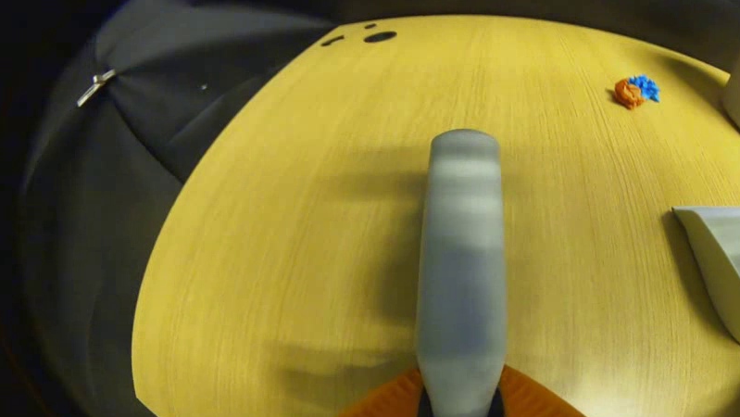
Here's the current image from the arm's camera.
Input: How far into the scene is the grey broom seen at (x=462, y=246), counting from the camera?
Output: 11.1 centimeters
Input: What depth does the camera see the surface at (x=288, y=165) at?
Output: 26.3 centimeters
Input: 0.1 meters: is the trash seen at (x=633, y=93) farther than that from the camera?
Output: yes
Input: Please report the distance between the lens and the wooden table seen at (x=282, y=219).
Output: 22.8 centimeters
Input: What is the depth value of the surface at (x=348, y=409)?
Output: 9.1 centimeters
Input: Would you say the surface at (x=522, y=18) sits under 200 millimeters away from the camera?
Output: no
